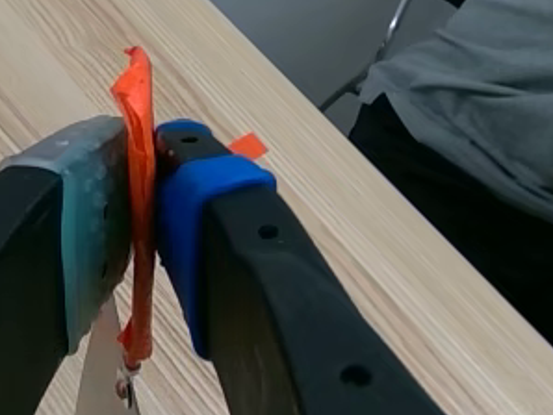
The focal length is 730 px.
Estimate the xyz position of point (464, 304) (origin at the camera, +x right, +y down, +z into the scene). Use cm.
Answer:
(12.9, 6.6, 52.5)

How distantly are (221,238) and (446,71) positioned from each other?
2.363 ft

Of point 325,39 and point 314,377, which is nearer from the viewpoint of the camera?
point 314,377

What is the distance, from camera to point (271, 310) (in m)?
0.08

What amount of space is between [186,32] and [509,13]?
343 millimetres

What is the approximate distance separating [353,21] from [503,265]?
467mm

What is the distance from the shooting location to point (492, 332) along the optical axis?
521 mm

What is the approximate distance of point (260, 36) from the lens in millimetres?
1125

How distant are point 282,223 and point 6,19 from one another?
494mm

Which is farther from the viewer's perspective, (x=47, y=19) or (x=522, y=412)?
(x=47, y=19)

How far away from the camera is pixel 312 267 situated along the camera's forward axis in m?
0.08

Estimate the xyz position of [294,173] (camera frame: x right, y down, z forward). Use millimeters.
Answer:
(12, -26, 536)

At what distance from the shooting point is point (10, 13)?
0.52 m

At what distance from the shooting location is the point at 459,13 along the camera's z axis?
80.1 centimetres

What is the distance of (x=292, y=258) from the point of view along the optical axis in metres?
0.09

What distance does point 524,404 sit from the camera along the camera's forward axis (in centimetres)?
50.1

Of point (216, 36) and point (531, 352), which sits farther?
point (216, 36)

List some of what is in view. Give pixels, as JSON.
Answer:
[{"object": "orange-red tag", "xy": [132, 88]}]
